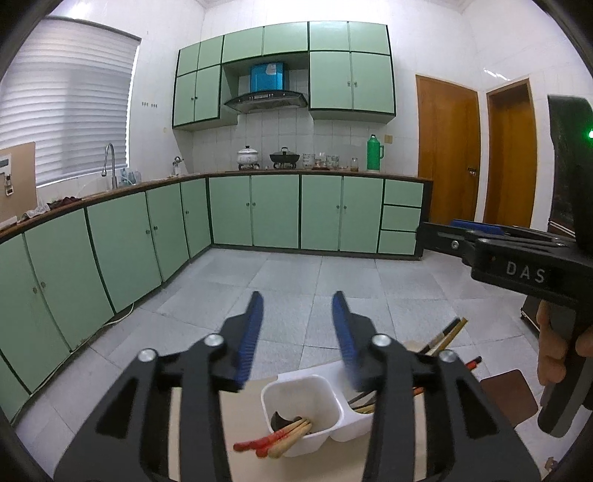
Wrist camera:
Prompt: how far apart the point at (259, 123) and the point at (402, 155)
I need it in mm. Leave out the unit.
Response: 1603

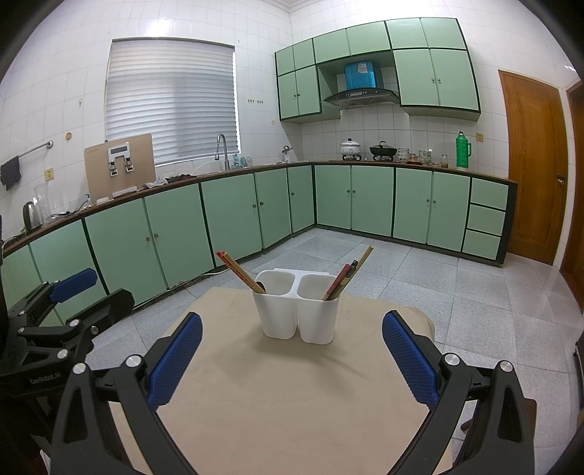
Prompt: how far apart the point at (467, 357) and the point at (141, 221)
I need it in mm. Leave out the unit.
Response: 1964

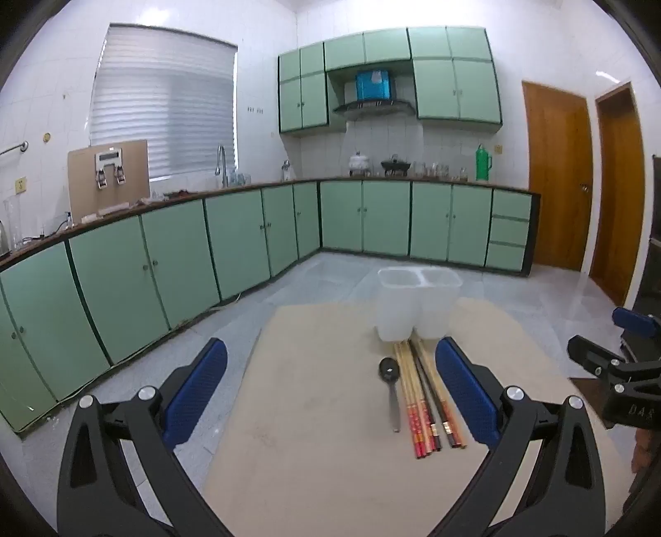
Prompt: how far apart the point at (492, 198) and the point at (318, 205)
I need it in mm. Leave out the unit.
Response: 1643

